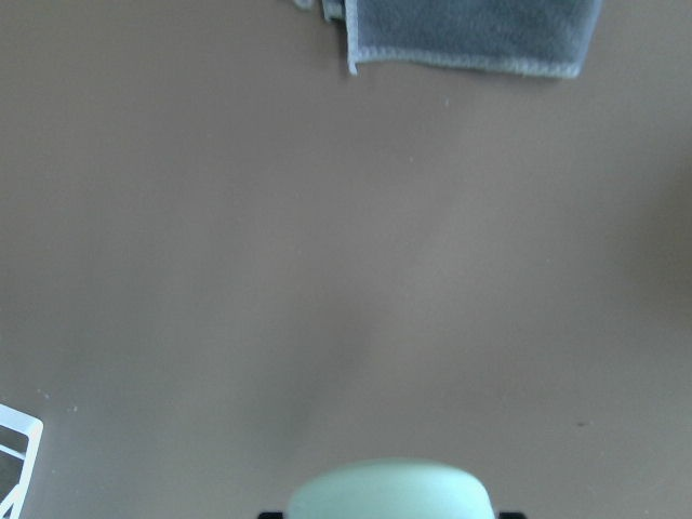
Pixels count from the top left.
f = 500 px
[request] What depth would a depth sensor at the camera report for the point at x=320, y=342 (mm)? Roughly is fine. Write numbers in words.
[reply] three hundred eight millimetres
[request] Report the depth value at the point at x=43, y=17. Give it in mm. Roughly is fine. Write numbers in words.
[reply] two hundred forty millimetres
[request] Find the distance between the point at x=43, y=17 and the point at x=619, y=331. Give it in mm. Roughly is fine. Write numbers in words.
[reply] three hundred forty-six millimetres
